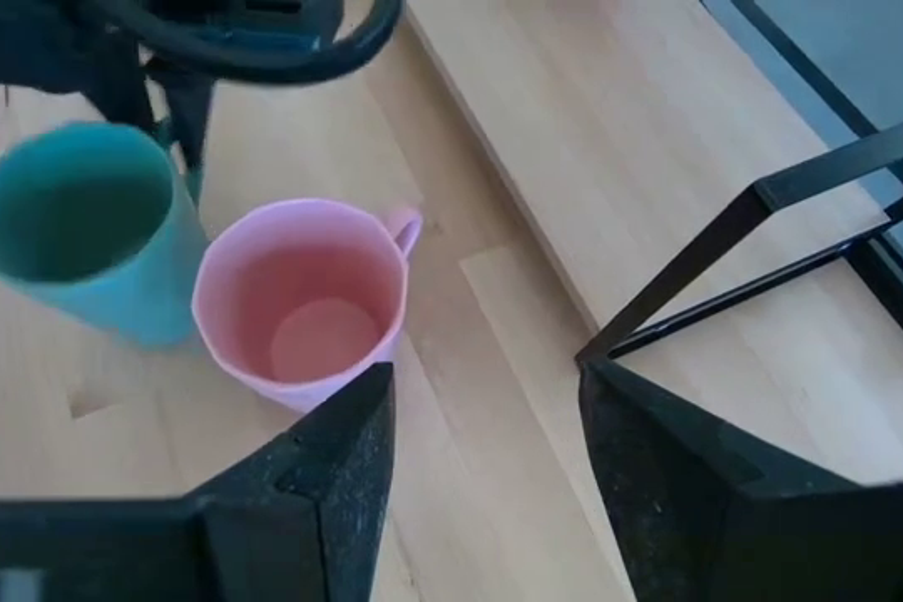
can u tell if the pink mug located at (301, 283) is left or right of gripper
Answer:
I'd say left.
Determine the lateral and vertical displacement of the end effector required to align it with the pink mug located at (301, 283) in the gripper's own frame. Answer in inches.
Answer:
To center the pink mug located at (301, 283) on the tool axis, the gripper moves 3.3 in left and 1.6 in down.
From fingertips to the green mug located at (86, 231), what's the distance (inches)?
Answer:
About 9.9 in from the green mug located at (86, 231).
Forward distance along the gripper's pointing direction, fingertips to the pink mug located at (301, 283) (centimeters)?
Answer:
I'd say 18.9 cm.
